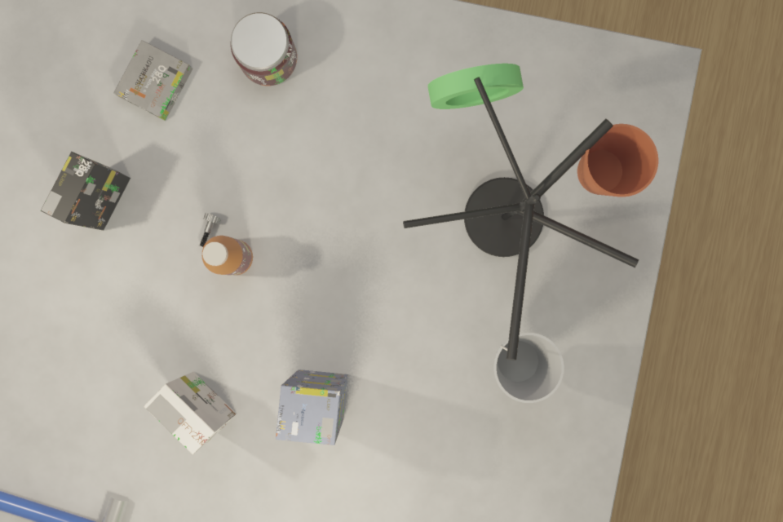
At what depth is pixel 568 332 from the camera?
1318 millimetres

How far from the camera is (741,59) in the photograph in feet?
6.54

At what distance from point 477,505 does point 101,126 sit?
30.35 inches

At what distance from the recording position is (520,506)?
1312 millimetres

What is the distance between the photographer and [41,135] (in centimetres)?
132.5

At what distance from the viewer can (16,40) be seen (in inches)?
52.32

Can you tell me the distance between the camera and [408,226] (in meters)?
1.11

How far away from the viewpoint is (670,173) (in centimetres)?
132.4

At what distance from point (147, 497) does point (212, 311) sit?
28.3cm

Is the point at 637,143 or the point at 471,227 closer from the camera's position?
the point at 637,143

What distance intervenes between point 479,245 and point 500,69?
1.105 ft

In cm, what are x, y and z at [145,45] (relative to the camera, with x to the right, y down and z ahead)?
(-35.0, -30.7, 130.0)

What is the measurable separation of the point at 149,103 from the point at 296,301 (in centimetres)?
34.9

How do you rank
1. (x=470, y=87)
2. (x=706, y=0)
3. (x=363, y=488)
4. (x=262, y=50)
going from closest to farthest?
1. (x=470, y=87)
2. (x=262, y=50)
3. (x=363, y=488)
4. (x=706, y=0)

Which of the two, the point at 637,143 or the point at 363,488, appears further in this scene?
the point at 363,488

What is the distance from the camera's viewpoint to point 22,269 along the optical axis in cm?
132.0

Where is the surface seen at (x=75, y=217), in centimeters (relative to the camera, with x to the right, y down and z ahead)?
(-41.1, -5.7, 118.9)
